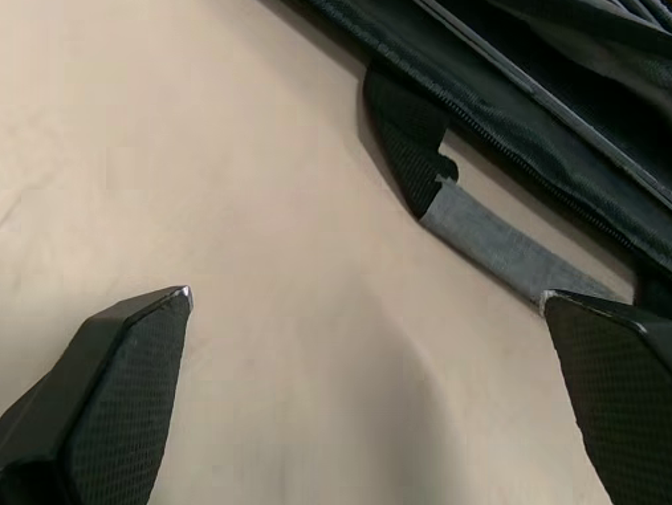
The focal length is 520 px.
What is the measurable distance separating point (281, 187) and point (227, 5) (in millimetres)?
74

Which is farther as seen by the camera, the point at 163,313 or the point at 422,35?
the point at 422,35

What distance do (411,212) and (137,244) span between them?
0.265 feet

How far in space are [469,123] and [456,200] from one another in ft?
0.136

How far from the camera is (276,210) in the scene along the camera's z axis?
5.36 inches

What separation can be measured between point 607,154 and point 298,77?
11.9 centimetres

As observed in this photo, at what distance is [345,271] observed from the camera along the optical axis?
138mm

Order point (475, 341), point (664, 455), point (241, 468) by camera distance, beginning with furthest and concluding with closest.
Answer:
point (475, 341), point (241, 468), point (664, 455)

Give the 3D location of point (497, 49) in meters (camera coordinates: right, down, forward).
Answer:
(0.058, -0.073, 0.187)

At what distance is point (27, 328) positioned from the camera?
94 mm

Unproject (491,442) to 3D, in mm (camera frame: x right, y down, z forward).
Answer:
(37, 45, 126)

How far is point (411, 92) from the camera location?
18.0 centimetres

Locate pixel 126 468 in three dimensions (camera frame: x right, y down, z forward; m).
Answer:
(-0.029, 0.029, 0.069)

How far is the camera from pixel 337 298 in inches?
5.16

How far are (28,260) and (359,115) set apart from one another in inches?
4.46

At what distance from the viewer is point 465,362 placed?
5.37 inches

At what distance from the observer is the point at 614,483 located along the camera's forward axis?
7.8 centimetres

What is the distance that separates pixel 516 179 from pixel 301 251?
0.097m

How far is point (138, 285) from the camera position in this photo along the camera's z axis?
108mm

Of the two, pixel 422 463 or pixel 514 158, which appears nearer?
pixel 422 463

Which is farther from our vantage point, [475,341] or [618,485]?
[475,341]

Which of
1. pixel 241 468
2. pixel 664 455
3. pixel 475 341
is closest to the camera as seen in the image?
pixel 664 455

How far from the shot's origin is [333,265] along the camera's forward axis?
13.7 centimetres
